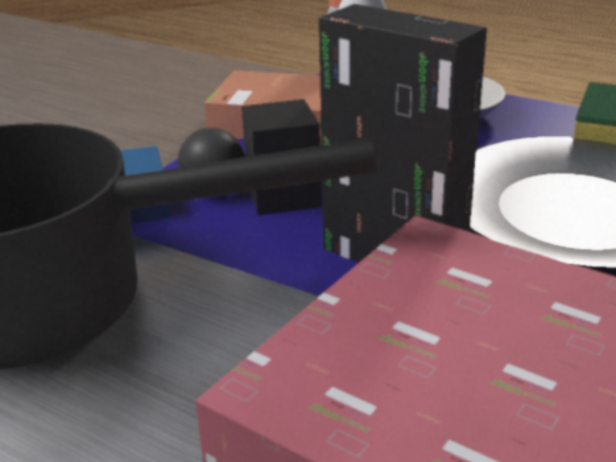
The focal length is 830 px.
Quick one: depth of the plate near 579,199?
In camera coordinates, the plate near 579,199 has a depth of 67.7cm.
Tell me if the block near 281,135 is nearer to the camera than 50cm. Write 1 for yes and 0 for no.
0
Tell me the distance from the viewpoint to the spot at pixel 315,207.
The range from the camera to the spot at pixel 315,207 is 68.4cm.
From this vantage point, how far off is the box near 408,116?
Seen from the camera, the box near 408,116 lies at a depth of 52.8cm.
Depth estimate for the spot at pixel 501,82, please.
Relative to the camera, the spot at pixel 501,82 sits at a depth of 281.0cm.
How much distance lies between the box near 408,116 and the plate near 579,199, point to point?
distance from the box near 408,116 to the plate near 579,199 is roughly 22.2cm
Now determine: the spot at pixel 288,280 or the spot at pixel 591,99, which is farther from the camera?
Of the two, the spot at pixel 288,280 and the spot at pixel 591,99, the farther is the spot at pixel 591,99.
what is distance between the block near 281,135 and the spot at pixel 614,137
Going straight from the block near 281,135 to the spot at pixel 614,137 covers 30.9cm.
